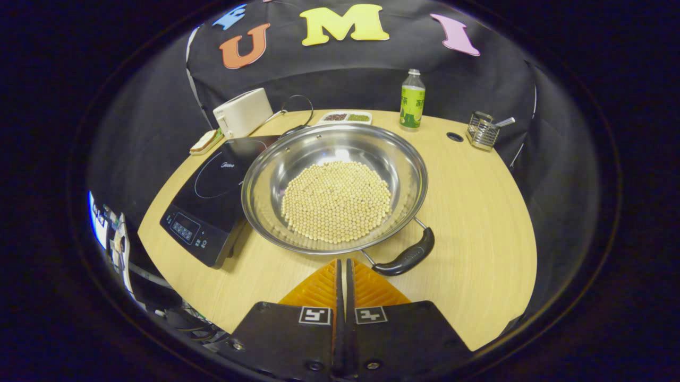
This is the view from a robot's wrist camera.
Seen from the camera, the spot at [393, 283] lies at a depth of 18.3 cm.
Ranking the spot at [464, 294] and the spot at [407, 92] by depth, the farther comes out as the spot at [407, 92].
The estimated depth of the spot at [464, 166] from the camera is 31.1 cm.
From the viewpoint of this photo, the spot at [424, 147] is 37.2 cm away.
Depth comparison of the spot at [223, 281] and the spot at [335, 135]: the farther is the spot at [335, 135].
A straight line from the spot at [464, 294] to the spot at [223, 281] would be 36.1 cm long.
